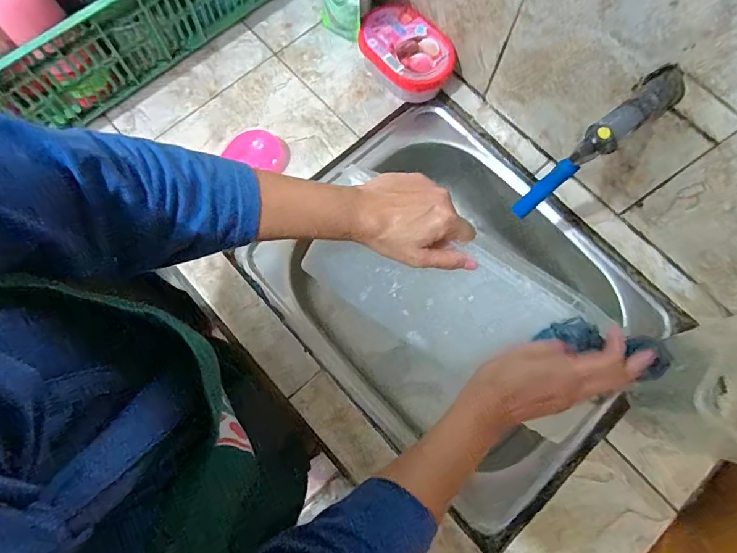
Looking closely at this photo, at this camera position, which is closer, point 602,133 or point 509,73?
point 602,133

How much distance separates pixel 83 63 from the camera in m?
0.54

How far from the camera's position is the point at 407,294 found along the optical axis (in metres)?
0.46

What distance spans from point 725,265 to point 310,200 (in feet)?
1.60

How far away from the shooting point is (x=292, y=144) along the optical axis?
0.60m

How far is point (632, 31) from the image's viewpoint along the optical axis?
0.41 m

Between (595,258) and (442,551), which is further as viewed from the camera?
(595,258)

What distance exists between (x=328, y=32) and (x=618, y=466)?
0.71m

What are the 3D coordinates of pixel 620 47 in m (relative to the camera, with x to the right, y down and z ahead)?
(0.250, -0.228, 0.428)

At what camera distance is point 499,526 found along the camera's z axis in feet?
1.61

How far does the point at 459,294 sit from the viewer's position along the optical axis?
0.44 meters

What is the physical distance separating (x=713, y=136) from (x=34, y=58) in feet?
2.41

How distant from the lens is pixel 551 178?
42.6 centimetres

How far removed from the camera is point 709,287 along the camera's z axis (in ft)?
1.78

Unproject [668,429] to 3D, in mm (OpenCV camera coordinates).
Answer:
(352, 179, 504)

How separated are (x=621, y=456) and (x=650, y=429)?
48 millimetres

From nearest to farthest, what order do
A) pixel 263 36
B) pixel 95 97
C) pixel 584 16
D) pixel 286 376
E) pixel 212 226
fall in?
pixel 212 226
pixel 584 16
pixel 286 376
pixel 95 97
pixel 263 36

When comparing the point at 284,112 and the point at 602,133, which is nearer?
the point at 602,133

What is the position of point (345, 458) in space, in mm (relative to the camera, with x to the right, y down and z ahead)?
(-26, 208, 492)

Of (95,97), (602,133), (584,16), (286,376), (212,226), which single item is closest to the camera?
(212,226)

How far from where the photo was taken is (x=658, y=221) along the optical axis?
536 millimetres

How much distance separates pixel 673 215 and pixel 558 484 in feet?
1.13

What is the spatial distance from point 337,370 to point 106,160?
354 millimetres
